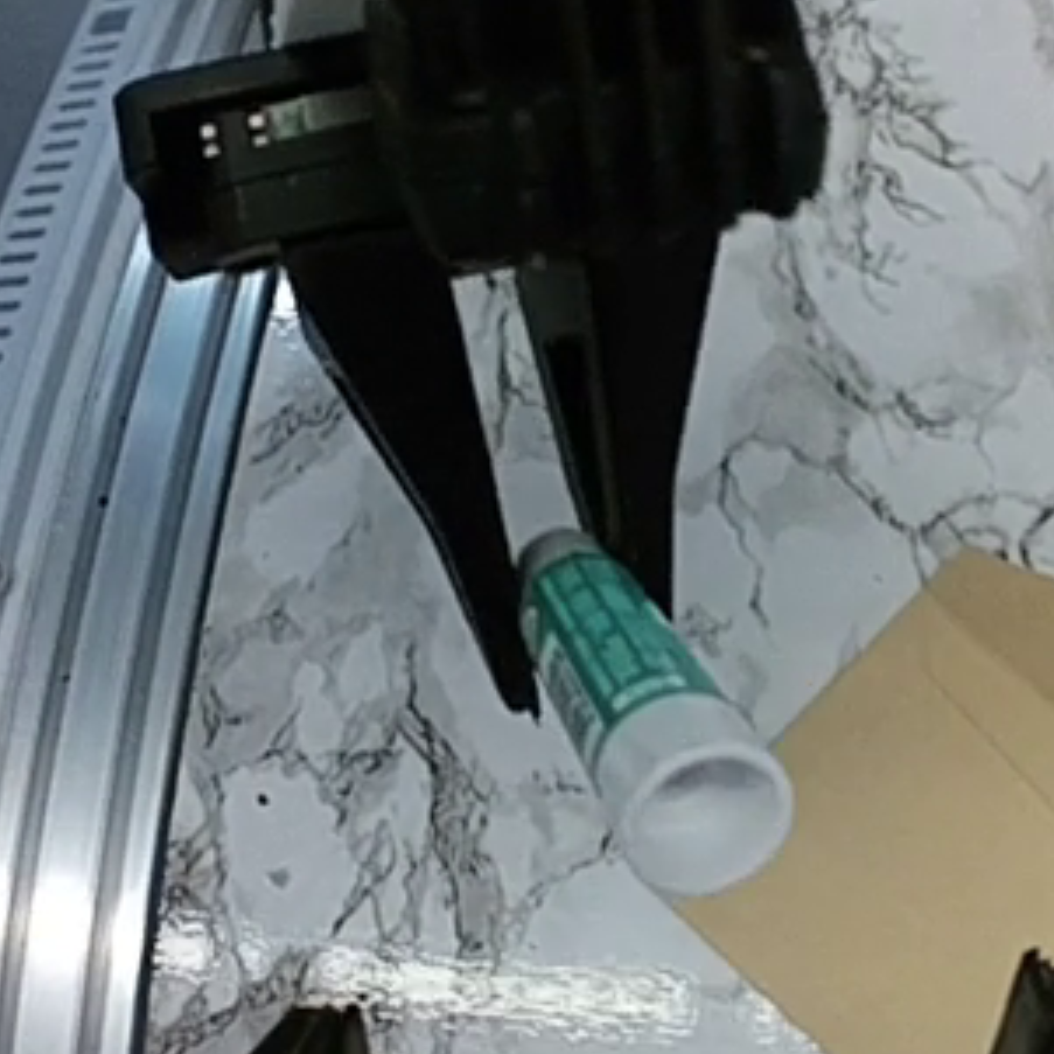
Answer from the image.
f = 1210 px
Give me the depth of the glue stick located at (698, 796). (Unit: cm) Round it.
13 cm
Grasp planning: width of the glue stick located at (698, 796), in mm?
17 mm
